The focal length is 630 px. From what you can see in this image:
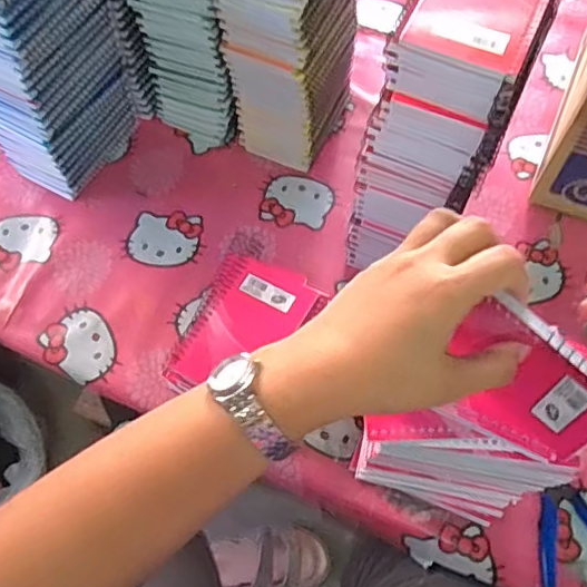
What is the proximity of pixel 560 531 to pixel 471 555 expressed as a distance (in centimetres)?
8.3

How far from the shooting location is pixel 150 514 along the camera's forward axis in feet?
0.985

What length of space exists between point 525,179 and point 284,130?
278 mm

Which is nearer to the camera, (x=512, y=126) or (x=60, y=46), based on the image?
(x=60, y=46)

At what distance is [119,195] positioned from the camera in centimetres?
71.7

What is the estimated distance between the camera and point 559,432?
362mm

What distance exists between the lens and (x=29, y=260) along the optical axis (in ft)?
2.219

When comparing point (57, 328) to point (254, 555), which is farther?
point (254, 555)

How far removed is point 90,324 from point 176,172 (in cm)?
21.5

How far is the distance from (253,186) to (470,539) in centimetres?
43.8

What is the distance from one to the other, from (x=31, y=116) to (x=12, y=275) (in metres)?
0.168

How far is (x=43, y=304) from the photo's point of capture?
0.651m

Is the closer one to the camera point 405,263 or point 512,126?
point 405,263

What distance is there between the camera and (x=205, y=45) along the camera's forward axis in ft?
2.143

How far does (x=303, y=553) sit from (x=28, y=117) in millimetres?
889

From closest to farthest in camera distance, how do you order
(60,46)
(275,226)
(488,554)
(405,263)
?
1. (405,263)
2. (488,554)
3. (60,46)
4. (275,226)

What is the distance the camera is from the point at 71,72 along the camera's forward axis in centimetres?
63.1

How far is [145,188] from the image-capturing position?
723mm

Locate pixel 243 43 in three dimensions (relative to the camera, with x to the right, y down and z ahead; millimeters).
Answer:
(-50, -244, 630)

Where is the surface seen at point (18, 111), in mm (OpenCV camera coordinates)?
(-270, -177, 619)

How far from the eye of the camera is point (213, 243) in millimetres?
693

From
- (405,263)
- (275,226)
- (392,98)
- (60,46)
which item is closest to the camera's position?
(405,263)

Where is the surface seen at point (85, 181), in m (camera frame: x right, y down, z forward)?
(-0.240, -0.128, 0.724)
